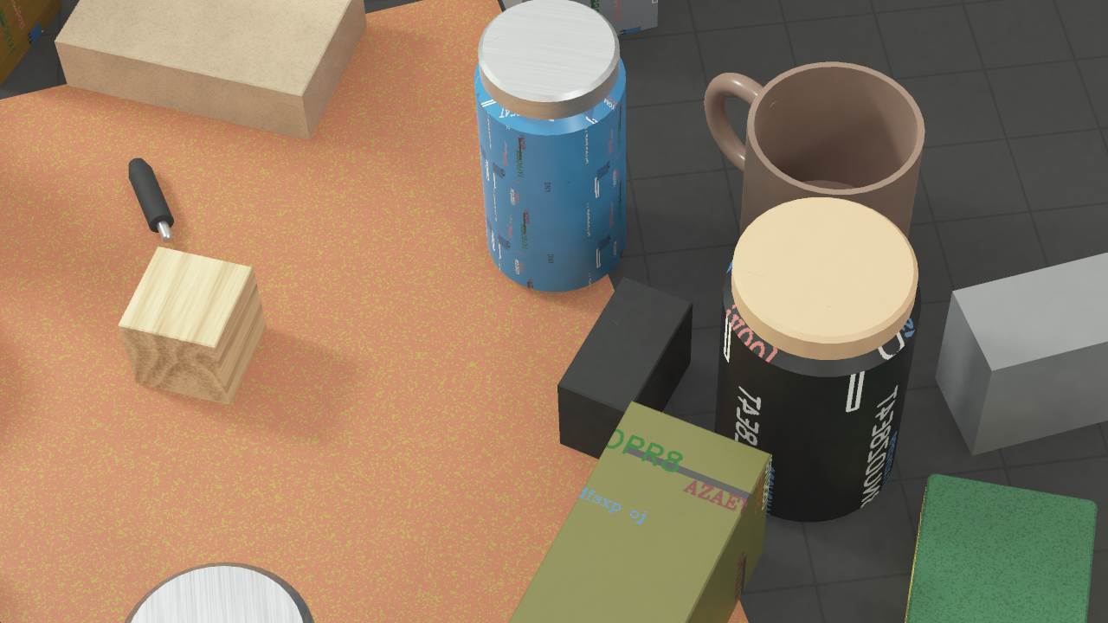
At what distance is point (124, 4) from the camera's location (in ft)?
3.581

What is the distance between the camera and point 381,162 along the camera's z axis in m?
1.070

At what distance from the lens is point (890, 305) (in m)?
0.843

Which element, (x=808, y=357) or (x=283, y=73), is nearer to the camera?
(x=808, y=357)

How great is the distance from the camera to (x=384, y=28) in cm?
112.4

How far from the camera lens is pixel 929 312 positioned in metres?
1.008

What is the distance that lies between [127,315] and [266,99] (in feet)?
0.507

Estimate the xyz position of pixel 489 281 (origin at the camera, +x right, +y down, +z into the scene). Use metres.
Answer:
(-0.030, -0.014, 1.024)

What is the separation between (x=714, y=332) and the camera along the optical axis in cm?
100.4

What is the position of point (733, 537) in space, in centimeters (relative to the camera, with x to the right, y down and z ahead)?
(7.1, 8.9, 85.5)

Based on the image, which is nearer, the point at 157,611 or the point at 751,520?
the point at 157,611

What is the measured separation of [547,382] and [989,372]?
0.659ft

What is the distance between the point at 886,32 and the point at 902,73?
2.9cm

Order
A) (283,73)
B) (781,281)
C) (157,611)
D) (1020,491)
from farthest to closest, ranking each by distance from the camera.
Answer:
(283,73), (1020,491), (781,281), (157,611)

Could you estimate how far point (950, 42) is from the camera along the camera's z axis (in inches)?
43.65

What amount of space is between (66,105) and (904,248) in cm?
45.9

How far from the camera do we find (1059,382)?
0.931 metres
